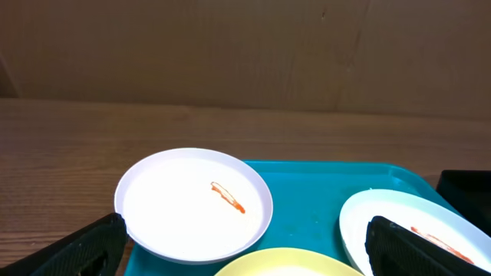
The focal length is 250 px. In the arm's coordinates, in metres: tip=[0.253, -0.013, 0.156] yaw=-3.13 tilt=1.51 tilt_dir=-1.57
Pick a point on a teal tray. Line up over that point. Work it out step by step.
Teal tray: at (308, 195)
Spot straight below the gripper: below the image
Gap right in the image: about 0.105 m
Gap up in the image: about 0.206 m
Image right, in the arm's axes = (cos(yaw), sin(yaw)) = (cos(-3.13), sin(-3.13)) = (-1.000, -0.012)
Image up, in the arm's axes = (-sin(yaw), cos(yaw)) = (0.012, -1.000)
Move = gap right * image right + gap up * image up = 0.105 * (-1.000, -0.012) + 0.206 * (0.012, -1.000) = (-0.103, -0.207) m
Target = tip + move = (0.253, -0.013) + (-0.103, -0.207) = (0.150, -0.220) m
Distance to move = sqrt((-0.103)^2 + (-0.207)^2) = 0.231 m
Lined up already (within 0.02 m)? 0.231 >= 0.02, so no
